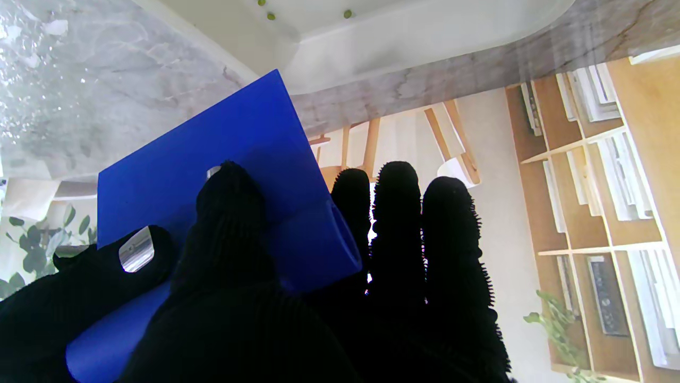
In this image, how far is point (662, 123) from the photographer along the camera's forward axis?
30.3 centimetres

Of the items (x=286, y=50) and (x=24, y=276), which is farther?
(x=24, y=276)

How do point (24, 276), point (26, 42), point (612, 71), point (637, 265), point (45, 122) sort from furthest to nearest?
1. point (24, 276)
2. point (45, 122)
3. point (612, 71)
4. point (637, 265)
5. point (26, 42)

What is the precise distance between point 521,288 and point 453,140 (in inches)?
8.14

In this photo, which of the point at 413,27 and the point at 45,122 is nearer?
the point at 413,27

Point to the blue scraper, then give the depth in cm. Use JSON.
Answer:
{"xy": [248, 127], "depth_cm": 12.4}

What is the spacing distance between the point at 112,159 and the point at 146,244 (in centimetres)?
63.1

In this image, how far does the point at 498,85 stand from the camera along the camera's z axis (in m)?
0.394

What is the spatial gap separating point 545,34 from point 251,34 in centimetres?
28.4

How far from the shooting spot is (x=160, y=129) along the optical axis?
45.1 centimetres

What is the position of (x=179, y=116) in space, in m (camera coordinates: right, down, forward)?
(-0.215, -0.111, 0.407)

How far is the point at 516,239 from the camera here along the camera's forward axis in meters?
0.338

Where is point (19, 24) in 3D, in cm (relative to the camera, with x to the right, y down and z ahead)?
(-23.7, -12.9, 21.3)

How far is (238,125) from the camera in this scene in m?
0.126

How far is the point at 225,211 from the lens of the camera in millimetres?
80

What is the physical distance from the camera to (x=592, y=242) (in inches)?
11.91

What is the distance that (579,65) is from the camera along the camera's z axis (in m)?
0.351

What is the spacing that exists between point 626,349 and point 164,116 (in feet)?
1.923
